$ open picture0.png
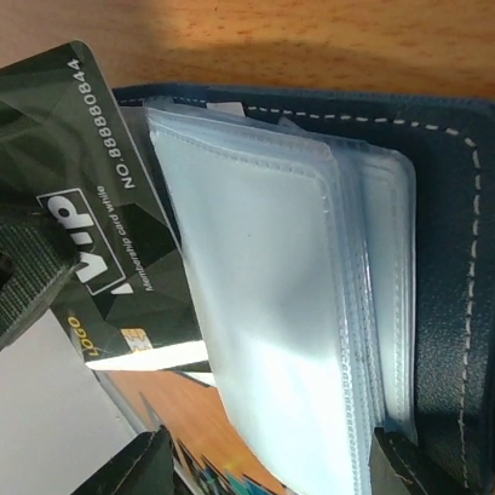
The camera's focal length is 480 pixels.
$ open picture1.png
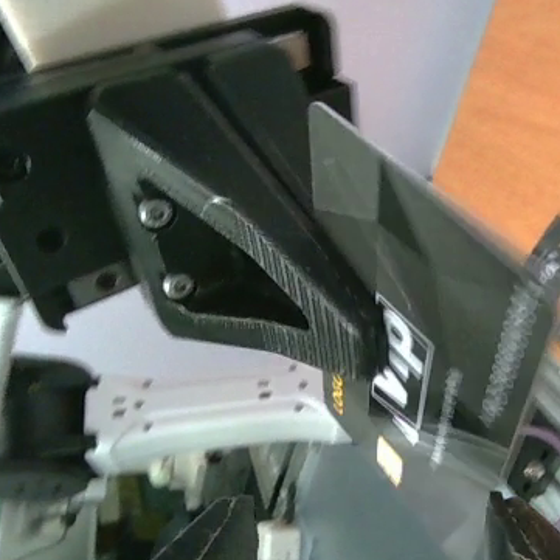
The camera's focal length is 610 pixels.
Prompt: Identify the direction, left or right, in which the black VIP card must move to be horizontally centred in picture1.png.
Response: left

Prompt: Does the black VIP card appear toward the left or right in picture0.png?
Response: left

